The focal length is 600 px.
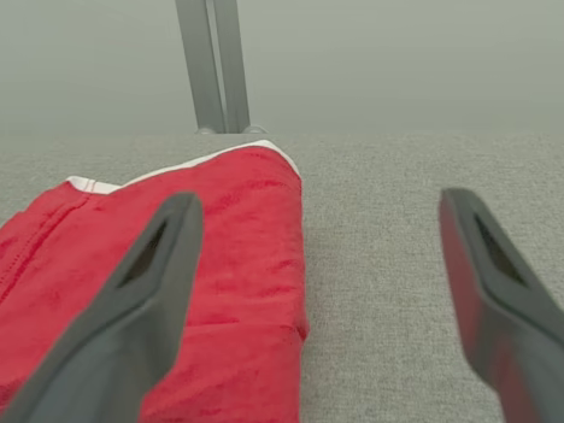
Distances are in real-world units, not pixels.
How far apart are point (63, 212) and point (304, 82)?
0.531 metres

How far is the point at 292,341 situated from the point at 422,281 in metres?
0.099

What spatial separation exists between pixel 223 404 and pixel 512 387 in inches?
6.10

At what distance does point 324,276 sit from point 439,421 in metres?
0.100

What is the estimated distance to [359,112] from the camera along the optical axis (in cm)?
80.1

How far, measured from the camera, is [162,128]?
845mm

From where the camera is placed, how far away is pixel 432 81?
76.6cm

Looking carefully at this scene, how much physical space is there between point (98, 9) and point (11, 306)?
0.606 m

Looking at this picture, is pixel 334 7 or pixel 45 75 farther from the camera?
pixel 45 75

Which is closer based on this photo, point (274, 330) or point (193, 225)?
point (193, 225)

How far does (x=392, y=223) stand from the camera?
1.184ft

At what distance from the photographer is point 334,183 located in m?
0.412

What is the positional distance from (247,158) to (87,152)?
0.231 m

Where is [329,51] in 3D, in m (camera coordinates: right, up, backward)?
(0.062, 0.209, -0.761)

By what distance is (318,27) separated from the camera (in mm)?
745

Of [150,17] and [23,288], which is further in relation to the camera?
[150,17]

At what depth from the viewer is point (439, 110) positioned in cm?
78.6

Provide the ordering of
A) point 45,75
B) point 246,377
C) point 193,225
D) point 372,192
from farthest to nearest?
point 45,75
point 372,192
point 246,377
point 193,225

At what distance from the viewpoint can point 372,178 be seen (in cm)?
41.5

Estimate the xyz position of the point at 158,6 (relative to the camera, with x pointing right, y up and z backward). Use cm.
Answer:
(-16.1, 26.6, -75.6)

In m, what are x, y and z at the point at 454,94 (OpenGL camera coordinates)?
(0.228, 0.155, -0.771)

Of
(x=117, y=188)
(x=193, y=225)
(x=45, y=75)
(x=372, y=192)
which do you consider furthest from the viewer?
(x=45, y=75)

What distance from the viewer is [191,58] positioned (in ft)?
2.589
